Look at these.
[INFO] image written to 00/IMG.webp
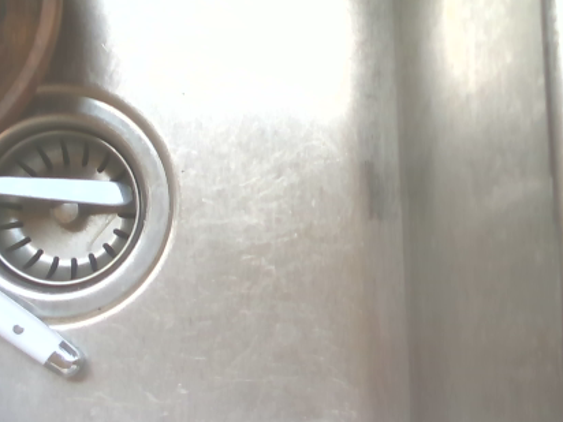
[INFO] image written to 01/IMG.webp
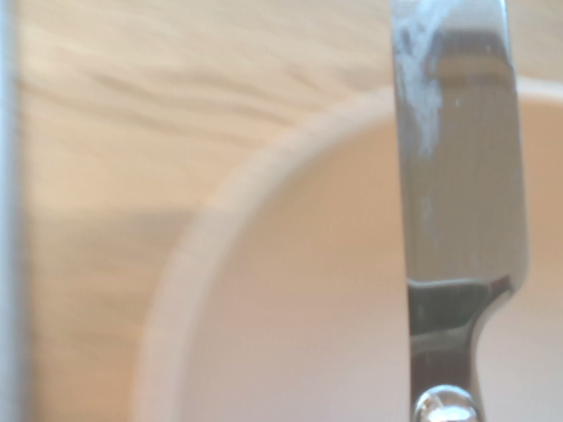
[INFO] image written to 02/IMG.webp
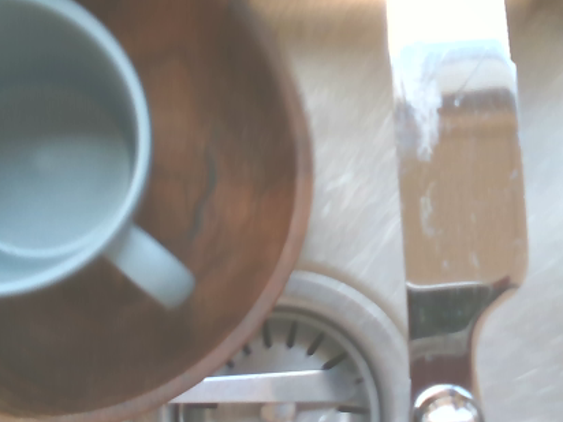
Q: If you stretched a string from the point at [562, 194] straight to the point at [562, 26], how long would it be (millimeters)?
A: approximately 70mm
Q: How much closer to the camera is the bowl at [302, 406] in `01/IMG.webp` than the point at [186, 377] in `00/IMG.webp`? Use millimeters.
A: 123mm
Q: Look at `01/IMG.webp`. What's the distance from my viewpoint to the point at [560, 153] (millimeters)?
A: approximately 256mm
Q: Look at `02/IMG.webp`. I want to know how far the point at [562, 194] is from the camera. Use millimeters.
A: approximately 340mm
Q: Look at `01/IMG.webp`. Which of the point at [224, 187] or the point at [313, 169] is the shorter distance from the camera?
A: the point at [313, 169]
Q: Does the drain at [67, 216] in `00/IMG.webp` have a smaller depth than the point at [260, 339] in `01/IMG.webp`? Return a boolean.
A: false
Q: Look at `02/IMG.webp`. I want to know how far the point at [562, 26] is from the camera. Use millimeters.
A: approximately 347mm
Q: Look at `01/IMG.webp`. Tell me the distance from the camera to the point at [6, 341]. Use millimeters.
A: approximately 287mm
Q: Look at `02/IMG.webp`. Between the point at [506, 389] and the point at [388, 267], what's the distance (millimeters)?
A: approximately 66mm
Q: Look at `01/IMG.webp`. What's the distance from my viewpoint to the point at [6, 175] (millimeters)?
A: approximately 293mm
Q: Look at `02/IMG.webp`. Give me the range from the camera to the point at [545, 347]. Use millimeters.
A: approximately 330mm
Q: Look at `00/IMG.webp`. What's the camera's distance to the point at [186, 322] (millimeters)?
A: approximately 392mm
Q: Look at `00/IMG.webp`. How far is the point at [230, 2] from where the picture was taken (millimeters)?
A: approximately 399mm
